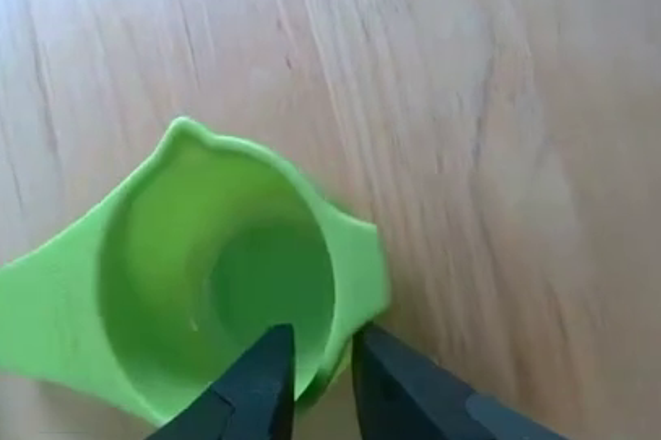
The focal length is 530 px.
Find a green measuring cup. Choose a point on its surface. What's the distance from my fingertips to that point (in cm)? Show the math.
Where the fingertips would meet: pixel (326, 355), depth ≈ 11.0 cm
Green measuring cup: pixel (192, 275), depth ≈ 12.5 cm
Ahead = object depth - fingertip depth = 12.5 - 11.0 = 1.5 cm
Right of the fingertips ≈ -3.0 cm
Down from the fingertips ≈ -1.6 cm
Distance = √(ahead² + right² + down²) = √(1.5² + (-3.0)² + (-1.6)²) = 3.7 cm
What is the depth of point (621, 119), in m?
0.106
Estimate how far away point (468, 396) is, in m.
0.072
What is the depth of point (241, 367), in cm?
8.2
